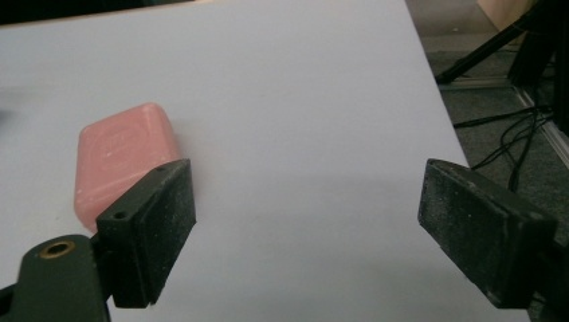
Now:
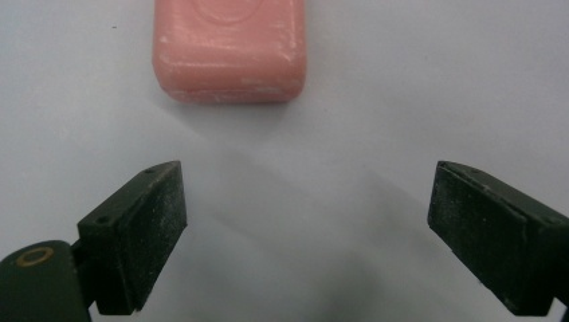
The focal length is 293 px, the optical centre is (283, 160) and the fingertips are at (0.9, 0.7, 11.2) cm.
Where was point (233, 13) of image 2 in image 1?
[123, 161]
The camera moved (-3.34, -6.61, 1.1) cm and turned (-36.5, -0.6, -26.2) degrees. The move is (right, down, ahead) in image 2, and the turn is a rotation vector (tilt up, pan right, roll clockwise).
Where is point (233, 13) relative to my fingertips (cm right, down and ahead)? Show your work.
In image 1: (123, 161)
Lens distortion: small
Corrected for the turn = (123, 161) rotated by (36.5, 0.6, 26.2) degrees = (146, -156)
Parallax in y = -156 - 13 = -169 px
Pixels from centre = -156 - 160 = -316 px
Depth = (focal length · move down - pixels from centre · move ahead) / parallax = (293 · (-6.61) - (-316) · 1.1) / (-169) = (-1936.73 - (-347.6)) / (-169) = -1589.13 / (-169) = 9.4 cm
Right of the camera = (x - centre x) · depth / focal length = (233 - 283) · 9.4 / 293 = -1.6 cm
Down from the camera = (y - centre y) · depth / focal length = (13 - 160) · 9.4 / 293 = -4.7 cm
Offset = (right, down, depth) - fingertips = (-1.6, -4.7, 9.4) - (0.9, 0.7, 11.2) = (-2.5, -5.4, -1.8) cm
Between the fingers? no
